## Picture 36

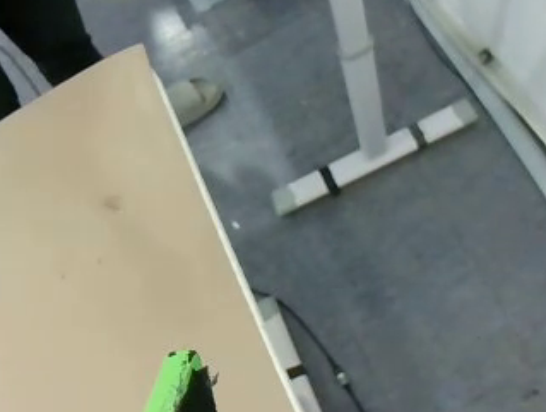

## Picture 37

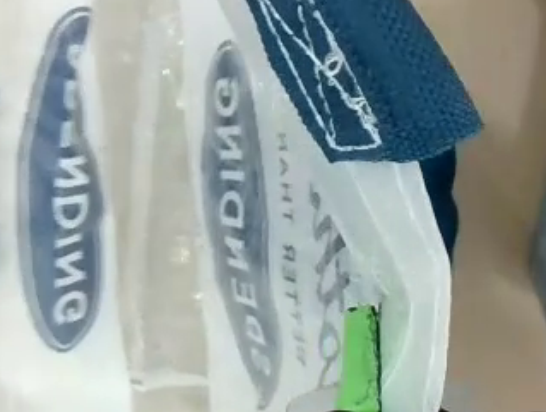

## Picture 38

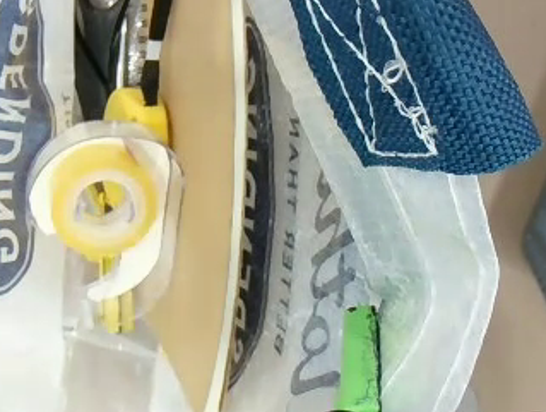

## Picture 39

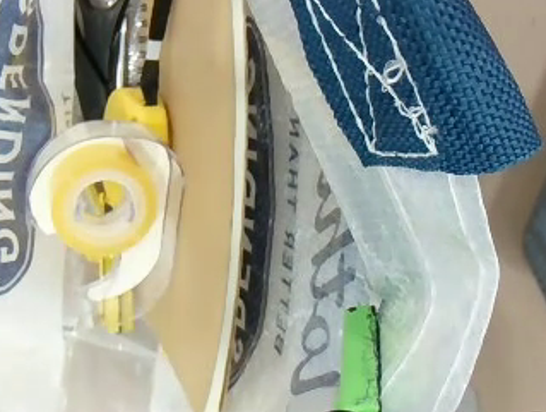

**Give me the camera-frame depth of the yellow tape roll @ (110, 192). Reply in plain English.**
The depth is 0.21 metres.

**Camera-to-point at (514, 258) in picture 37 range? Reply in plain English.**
Roughly 0.33 metres.

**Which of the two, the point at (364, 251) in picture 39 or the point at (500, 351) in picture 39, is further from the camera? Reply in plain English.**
Looks like the point at (500, 351) in picture 39.

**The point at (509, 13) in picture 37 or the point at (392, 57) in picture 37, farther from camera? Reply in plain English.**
That's the point at (509, 13) in picture 37.

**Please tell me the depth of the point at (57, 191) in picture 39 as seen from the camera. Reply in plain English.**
Maybe 0.20 metres.

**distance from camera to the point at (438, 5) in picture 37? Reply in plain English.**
Estimated at 0.33 metres.

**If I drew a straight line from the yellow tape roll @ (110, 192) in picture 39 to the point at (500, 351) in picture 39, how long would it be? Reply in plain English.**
That's roughly 0.23 metres.

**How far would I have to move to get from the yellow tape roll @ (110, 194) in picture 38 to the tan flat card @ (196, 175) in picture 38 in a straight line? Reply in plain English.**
0.04 metres or so.

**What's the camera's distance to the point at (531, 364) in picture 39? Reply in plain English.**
Approximately 0.32 metres.

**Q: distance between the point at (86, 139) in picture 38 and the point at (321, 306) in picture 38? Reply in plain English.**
Just about 0.10 metres.

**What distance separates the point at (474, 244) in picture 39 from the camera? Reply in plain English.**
Roughly 0.11 metres from the viewpoint.

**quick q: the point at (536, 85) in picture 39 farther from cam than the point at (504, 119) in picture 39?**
Yes

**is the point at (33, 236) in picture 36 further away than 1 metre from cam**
No

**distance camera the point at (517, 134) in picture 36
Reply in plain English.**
About 1.55 metres.

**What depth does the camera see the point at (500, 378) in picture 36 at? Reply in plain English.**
Its depth is about 1.34 metres.

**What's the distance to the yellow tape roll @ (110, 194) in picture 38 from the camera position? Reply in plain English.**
0.21 metres.

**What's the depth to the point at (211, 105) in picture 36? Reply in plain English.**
I'd estimate 1.82 metres.

